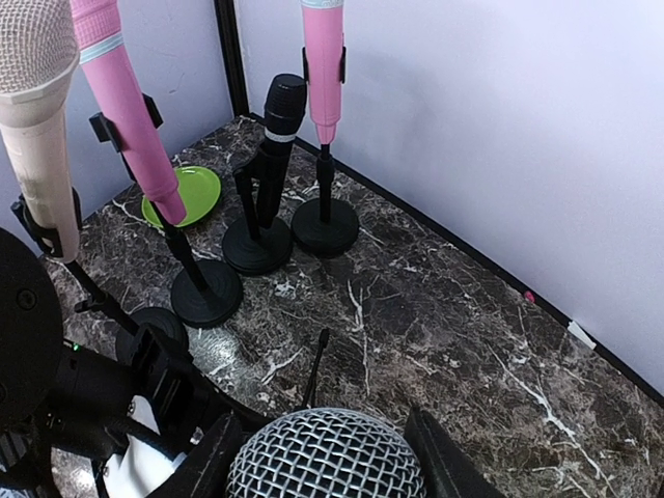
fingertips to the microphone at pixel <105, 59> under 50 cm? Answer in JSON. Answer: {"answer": true}
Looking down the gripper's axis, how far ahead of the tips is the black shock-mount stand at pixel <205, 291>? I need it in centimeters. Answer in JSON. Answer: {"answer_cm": 35}
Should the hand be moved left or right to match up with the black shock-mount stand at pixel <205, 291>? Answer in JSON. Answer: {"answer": "left"}
